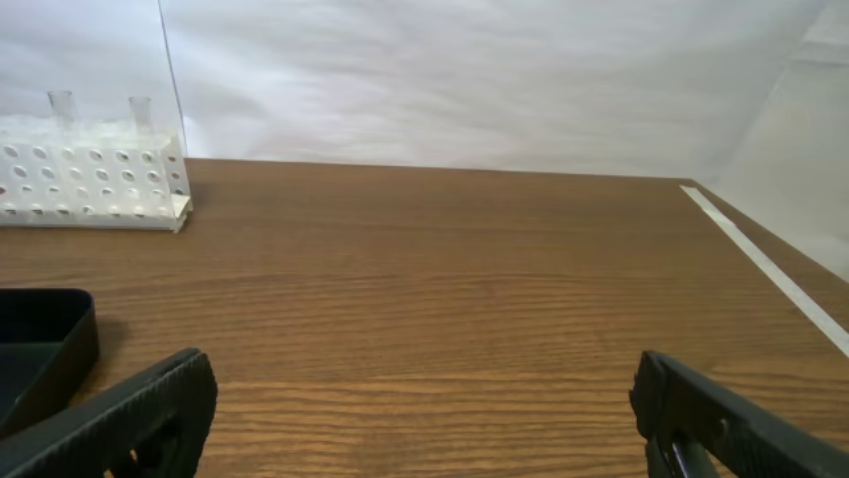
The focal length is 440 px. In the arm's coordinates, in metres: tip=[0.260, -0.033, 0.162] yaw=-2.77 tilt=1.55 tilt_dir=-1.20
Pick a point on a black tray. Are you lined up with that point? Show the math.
Black tray: at (48, 329)
Spot straight below the gripper: below the picture
Gap right in the picture ≈ -0.250 m
Gap up in the picture ≈ 0.155 m
Picture right, in the arm's axes = (cos(yaw), sin(yaw)) = (cos(-2.77), sin(-2.77)) = (-0.932, -0.363)
Picture up, in the arm's axes = (-sin(yaw), cos(yaw)) = (0.363, -0.932)
Move = gap right × picture right + gap up × picture up = -0.250 × (-0.932, -0.363) + 0.155 × (0.363, -0.932) = (0.289, -0.054) m
Target = tip + move = (0.260, -0.033) + (0.289, -0.054) = (0.549, -0.087) m
Length of the move = √(0.289² + (-0.054)²) = 0.294 m
Lined up (within 0.02 m)? 0.294 ≥ 0.02, so no
